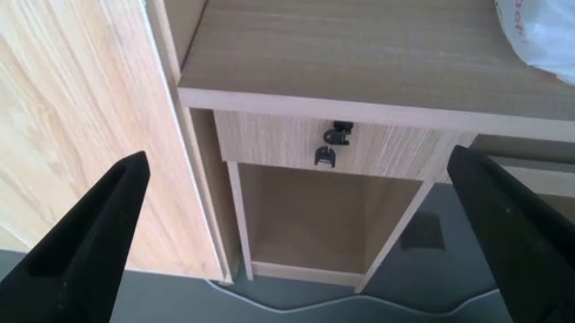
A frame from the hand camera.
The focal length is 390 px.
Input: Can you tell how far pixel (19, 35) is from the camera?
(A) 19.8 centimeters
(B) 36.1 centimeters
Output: B
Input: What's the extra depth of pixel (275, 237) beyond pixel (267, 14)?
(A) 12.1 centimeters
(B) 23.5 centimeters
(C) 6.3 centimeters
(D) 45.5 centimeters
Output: D
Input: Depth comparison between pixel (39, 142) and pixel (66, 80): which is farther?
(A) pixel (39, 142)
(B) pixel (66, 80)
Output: A
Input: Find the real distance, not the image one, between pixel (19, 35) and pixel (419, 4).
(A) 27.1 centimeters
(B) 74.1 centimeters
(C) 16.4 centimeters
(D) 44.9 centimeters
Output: D
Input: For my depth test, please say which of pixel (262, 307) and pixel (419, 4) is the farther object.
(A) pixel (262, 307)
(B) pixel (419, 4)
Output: A
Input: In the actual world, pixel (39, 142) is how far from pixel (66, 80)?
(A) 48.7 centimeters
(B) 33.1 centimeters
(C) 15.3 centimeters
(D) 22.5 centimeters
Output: C
